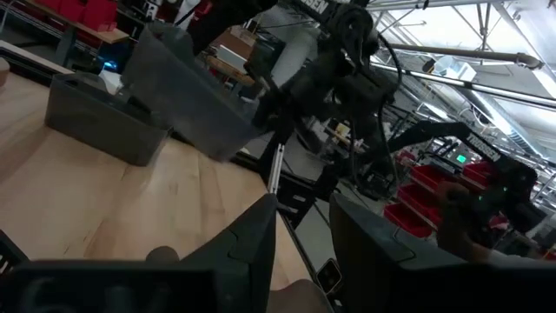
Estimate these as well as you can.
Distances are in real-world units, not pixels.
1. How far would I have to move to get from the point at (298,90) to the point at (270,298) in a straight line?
0.297 meters
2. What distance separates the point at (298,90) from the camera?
0.424 meters
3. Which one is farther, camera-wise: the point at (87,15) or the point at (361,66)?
the point at (87,15)
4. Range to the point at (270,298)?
0.378 meters
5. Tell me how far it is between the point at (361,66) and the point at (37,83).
0.651 meters
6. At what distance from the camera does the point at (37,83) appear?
0.582 meters
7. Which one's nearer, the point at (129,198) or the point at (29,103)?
the point at (129,198)
